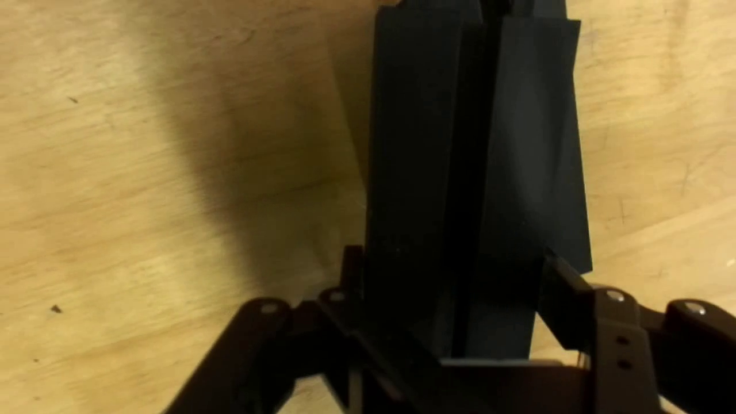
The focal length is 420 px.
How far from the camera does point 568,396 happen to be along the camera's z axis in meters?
0.09

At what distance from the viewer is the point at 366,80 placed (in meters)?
0.20

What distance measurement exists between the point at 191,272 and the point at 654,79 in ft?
0.85

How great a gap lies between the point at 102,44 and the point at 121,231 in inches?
3.16

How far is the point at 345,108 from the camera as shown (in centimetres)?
19.9

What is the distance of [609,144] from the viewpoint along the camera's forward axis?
0.23m

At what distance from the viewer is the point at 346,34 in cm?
19.1

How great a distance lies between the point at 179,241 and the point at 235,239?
0.03 metres

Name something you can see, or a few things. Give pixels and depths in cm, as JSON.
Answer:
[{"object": "grooved black bar", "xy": [411, 144], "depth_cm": 13.4}]

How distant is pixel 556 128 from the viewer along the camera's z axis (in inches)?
5.39

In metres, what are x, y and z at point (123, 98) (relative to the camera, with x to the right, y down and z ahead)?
(-0.105, -0.047, 0.180)

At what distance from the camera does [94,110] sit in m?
0.18

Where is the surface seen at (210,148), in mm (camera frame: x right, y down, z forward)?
(-72, -28, 191)

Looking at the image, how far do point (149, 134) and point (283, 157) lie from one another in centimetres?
5.8

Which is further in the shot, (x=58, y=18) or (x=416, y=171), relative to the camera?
(x=58, y=18)

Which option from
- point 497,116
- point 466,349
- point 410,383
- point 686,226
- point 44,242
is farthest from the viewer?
point 686,226

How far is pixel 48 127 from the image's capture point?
0.18m

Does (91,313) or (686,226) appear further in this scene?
(686,226)
